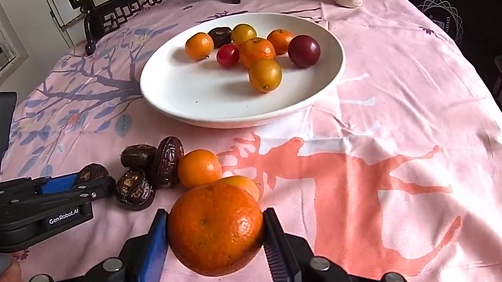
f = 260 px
Down or up in the picture: which way must the white oval plate seen at (204, 98) go to end up at the mandarin?
=> Down.
Fingers open to 3 inches. Is the mandarin narrow enough for them? True or false?
=> True.
With respect to the camera, is the white oval plate seen at (204, 98) moved farther or closer when it's brought to the mandarin?
=> Closer.
